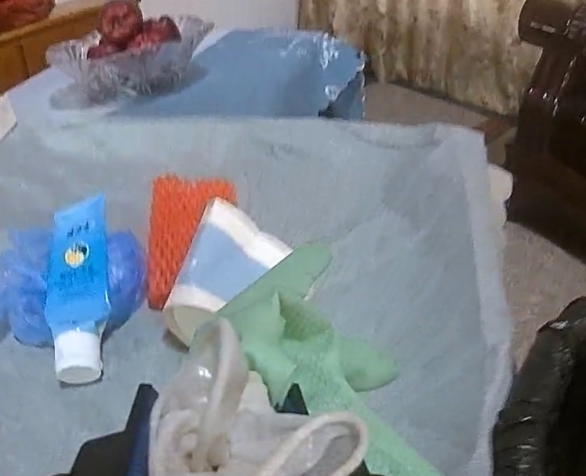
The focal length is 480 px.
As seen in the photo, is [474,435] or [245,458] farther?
[474,435]

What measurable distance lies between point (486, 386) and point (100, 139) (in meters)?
0.479

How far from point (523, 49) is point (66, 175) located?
193.5 centimetres

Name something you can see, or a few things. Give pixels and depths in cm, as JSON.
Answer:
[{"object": "green glove", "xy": [312, 350], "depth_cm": 14.6}, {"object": "black trash bin", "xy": [531, 420], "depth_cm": 20.3}, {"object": "whitish mask", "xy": [249, 459], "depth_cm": 8.7}, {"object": "blue tube", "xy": [77, 279], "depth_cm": 28.6}]

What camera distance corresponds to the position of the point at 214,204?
0.285 m

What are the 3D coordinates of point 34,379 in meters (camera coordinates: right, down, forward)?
(-0.158, 0.087, 0.257)

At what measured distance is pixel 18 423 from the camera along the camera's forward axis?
230mm

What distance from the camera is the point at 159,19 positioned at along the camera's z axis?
691 millimetres

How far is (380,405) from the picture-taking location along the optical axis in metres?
0.244

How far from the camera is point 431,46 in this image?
205.7 centimetres

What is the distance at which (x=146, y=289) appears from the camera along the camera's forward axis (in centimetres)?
30.5

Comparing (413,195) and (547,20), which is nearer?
(413,195)

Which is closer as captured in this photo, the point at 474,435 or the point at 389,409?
the point at 474,435

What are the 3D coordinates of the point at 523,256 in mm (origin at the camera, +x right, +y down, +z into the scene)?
(609, 35, 1162)

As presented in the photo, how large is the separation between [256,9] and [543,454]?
7.966 feet

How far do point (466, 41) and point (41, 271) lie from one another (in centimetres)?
210.7

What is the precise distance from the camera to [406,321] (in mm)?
290

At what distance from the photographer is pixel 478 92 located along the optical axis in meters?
2.010
